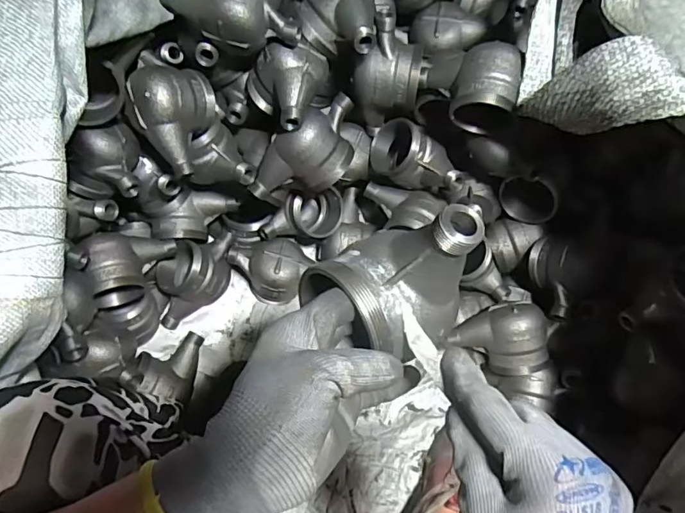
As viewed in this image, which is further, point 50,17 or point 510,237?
point 510,237

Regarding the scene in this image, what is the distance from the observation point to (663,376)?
58.0 cm

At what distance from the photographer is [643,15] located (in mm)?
550

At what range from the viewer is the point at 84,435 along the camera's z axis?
0.929 feet

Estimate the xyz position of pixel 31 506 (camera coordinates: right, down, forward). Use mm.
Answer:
(-158, 126, 255)

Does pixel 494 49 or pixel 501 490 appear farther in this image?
pixel 494 49

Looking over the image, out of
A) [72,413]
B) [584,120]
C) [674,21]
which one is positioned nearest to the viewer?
[72,413]

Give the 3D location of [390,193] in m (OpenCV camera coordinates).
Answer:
(0.067, -0.088, 0.708)

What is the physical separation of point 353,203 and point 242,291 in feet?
0.732

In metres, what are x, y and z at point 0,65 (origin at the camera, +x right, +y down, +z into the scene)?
(-0.228, -0.128, 0.336)

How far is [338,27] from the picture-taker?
0.580 meters

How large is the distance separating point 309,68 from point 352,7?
0.264 ft

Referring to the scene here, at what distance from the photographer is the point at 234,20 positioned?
1.778 feet

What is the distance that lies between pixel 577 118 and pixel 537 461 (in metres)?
0.346

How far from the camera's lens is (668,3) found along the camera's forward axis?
1.825 ft

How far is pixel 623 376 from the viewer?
607 mm

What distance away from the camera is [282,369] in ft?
0.783

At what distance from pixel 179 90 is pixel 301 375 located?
17.74 inches

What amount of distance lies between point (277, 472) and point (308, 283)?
0.393ft

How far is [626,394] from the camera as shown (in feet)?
1.968

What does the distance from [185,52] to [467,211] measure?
0.524m

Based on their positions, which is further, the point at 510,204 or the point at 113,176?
the point at 510,204

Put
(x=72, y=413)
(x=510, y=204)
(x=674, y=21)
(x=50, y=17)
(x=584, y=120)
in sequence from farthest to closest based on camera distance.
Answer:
(x=510, y=204)
(x=674, y=21)
(x=584, y=120)
(x=50, y=17)
(x=72, y=413)
